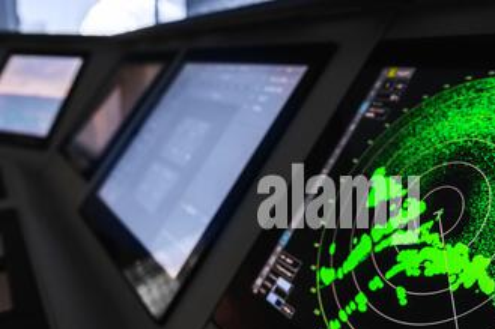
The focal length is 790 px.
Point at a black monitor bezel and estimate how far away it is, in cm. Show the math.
Position in the image: (242, 182)
Edges: (113, 260), (309, 44)
Apparent span = sqrt((309 - 113)^2 + (260 - 44)^2) = 292 px
Physical span ≈ 36.5 cm
Depth = focal length * physical span / apparent span = 790 * 36.5 / 292 = 98.8 cm
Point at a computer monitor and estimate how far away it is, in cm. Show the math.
Position in the image: (194, 164)
Edges: (122, 269), (270, 50)
Apparent span = sqrt((270 - 122)^2 + (269 - 50)^2) = 264 px
Physical span ≈ 33.7 cm
Depth = focal length * physical span / apparent span = 790 * 33.7 / 264 = 100.8 cm
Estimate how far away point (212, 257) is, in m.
0.920
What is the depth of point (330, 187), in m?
0.826
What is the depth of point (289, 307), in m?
0.777
